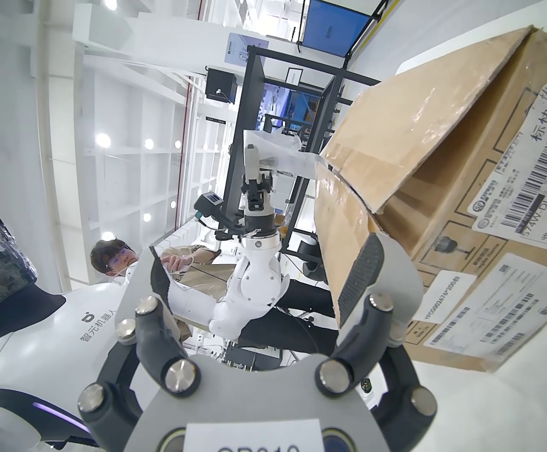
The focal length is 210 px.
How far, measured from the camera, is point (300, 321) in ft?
3.000

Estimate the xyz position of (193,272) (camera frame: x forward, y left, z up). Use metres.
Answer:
(1.069, 0.374, -0.225)

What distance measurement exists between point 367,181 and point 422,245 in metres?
0.067

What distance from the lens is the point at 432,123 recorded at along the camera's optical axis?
0.125 meters

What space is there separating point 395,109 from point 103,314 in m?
0.556

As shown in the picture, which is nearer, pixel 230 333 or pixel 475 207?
pixel 475 207

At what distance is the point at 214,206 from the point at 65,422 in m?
0.408

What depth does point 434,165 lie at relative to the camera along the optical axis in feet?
0.443

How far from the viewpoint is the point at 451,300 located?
14.9 centimetres

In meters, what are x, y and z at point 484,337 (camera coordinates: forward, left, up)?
(0.162, -0.191, -0.092)

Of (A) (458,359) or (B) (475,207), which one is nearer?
(B) (475,207)

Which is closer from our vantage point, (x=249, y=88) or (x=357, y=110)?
(x=357, y=110)

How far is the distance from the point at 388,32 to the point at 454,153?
11.019 ft

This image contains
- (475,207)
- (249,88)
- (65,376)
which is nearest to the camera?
(475,207)

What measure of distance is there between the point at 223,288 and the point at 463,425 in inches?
35.62

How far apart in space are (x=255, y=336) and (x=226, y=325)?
0.305 m

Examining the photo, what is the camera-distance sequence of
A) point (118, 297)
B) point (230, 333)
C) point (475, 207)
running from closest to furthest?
point (475, 207), point (118, 297), point (230, 333)

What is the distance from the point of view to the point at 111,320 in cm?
39.1

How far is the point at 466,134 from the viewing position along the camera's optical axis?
0.114 meters

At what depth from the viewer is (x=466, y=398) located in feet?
0.666

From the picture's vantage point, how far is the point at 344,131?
306mm

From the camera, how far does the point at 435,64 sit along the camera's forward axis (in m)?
0.147

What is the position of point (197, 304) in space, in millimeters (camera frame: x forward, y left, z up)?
(642, 211, -232)
